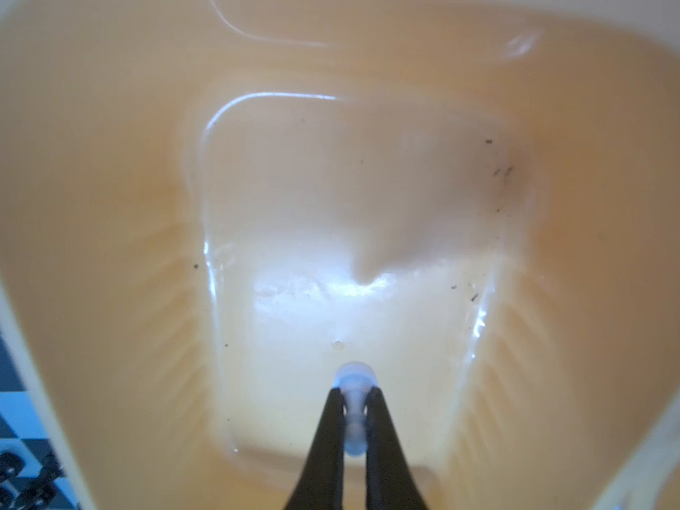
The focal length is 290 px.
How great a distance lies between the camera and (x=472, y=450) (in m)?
0.155

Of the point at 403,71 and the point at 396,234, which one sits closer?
the point at 403,71

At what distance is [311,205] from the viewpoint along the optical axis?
0.400ft

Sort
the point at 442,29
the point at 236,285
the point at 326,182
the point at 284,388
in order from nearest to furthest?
the point at 442,29
the point at 326,182
the point at 236,285
the point at 284,388

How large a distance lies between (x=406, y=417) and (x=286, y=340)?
80mm

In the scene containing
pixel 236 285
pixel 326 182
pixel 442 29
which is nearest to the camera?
pixel 442 29

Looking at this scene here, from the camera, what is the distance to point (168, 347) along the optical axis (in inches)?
5.37

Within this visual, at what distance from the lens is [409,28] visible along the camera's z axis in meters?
0.092

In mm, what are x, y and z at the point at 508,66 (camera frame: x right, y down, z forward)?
(58, -60, 92)

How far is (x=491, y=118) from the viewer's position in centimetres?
9.9

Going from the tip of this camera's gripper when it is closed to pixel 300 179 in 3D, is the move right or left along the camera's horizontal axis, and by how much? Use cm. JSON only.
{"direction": "left", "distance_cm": 2.0}

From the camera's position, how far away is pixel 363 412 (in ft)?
0.290

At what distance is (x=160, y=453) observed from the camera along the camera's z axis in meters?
0.141

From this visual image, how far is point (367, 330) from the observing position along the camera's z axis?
144 millimetres

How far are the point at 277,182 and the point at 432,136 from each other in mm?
65

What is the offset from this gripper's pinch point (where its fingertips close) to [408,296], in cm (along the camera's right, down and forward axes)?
(2.9, -2.8, 3.7)

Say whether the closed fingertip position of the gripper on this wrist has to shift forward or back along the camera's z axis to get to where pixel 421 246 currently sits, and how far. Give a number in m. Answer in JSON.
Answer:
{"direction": "forward", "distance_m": 0.026}

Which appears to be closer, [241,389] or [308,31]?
[308,31]

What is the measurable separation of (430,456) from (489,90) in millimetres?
185

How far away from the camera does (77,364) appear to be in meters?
0.099

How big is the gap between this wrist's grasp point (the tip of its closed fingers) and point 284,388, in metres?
0.082

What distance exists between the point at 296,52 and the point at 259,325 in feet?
0.383

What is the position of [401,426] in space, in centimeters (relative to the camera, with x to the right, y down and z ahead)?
(3.6, 9.2, 16.7)

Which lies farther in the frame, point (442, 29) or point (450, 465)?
point (450, 465)

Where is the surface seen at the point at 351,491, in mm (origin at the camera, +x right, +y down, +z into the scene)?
(8, 138, 185)

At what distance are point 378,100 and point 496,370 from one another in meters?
0.126

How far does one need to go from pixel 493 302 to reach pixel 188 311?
14.5 cm
